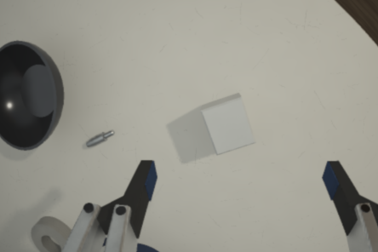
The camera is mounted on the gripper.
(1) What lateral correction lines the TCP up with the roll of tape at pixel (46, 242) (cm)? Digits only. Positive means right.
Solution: -24.3
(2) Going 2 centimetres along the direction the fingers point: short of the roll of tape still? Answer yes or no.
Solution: yes
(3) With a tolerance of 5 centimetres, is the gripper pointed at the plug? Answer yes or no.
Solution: no
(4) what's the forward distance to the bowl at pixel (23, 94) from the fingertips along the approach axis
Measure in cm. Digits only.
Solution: 10.2
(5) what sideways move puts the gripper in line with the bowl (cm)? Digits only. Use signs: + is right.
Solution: -22.2
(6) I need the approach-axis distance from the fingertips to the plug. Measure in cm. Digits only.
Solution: 8.6
